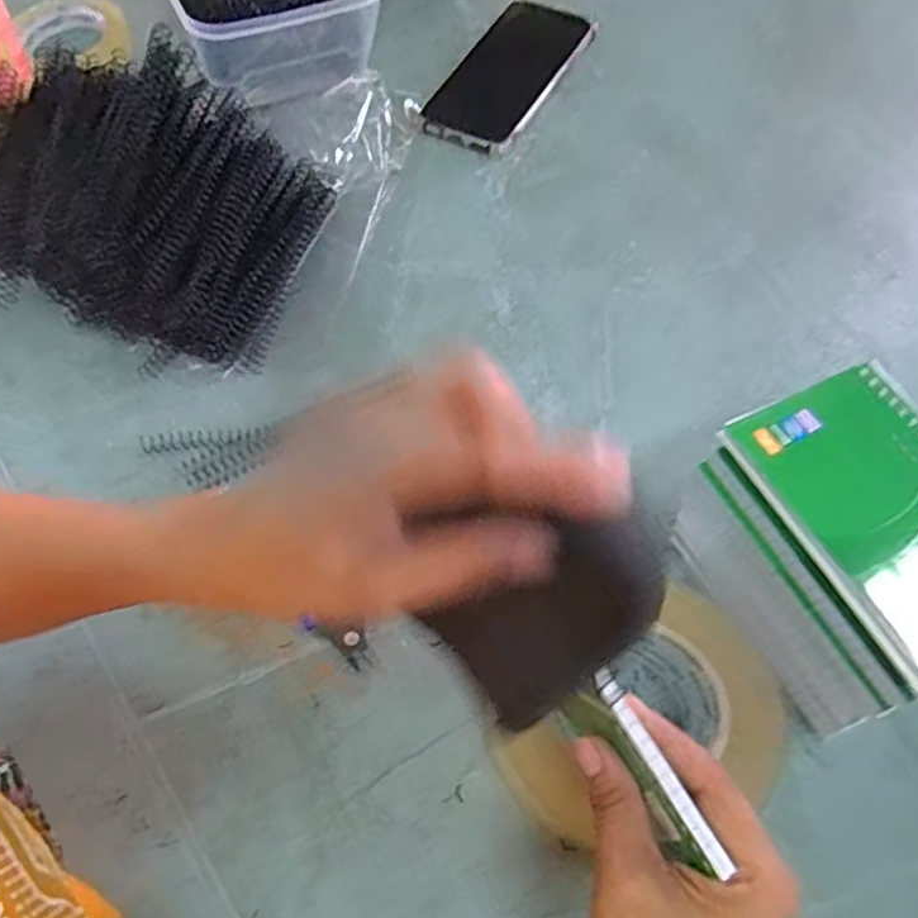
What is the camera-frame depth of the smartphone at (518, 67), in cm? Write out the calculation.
Edges: (564, 10), (454, 141)
True size across the view ≈ 13.9 cm
Size in pixels = √((564 - 454)² + (141 - 10)²) = 171 px
Focal length ≈ 720 px
Depth = focal length × true size / size in pixels = 720 × 13.9 / 171 = 58.5 cm
